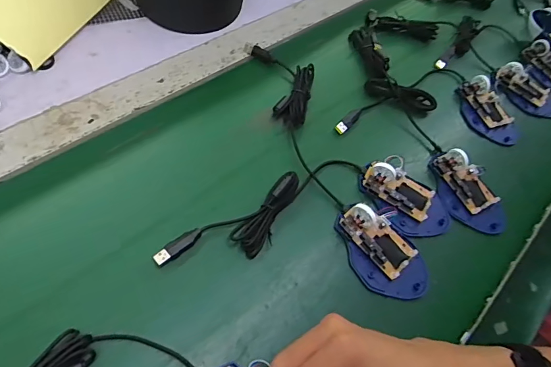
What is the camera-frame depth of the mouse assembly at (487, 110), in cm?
54.3
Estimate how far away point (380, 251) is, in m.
0.39
